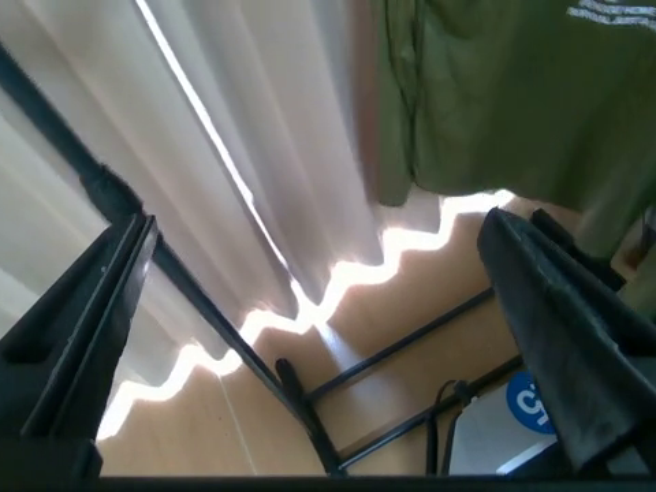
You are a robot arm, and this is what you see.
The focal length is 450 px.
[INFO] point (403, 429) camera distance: 95.1 centimeters.
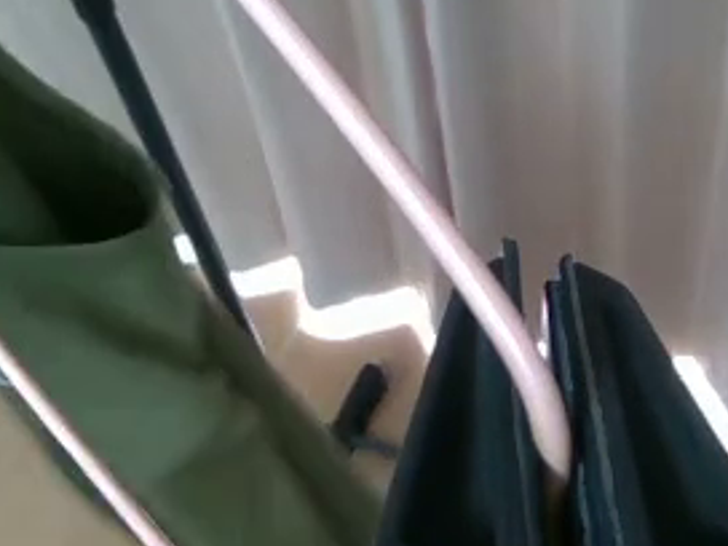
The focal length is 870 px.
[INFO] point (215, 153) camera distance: 105.1 centimeters.
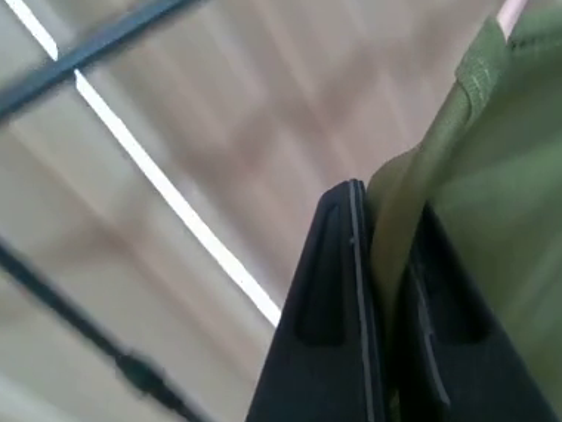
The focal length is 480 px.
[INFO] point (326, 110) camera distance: 70.3 centimeters.
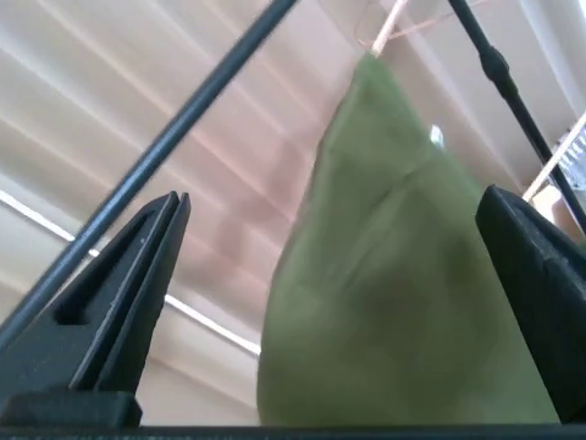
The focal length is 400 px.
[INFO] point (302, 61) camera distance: 69.1 centimeters.
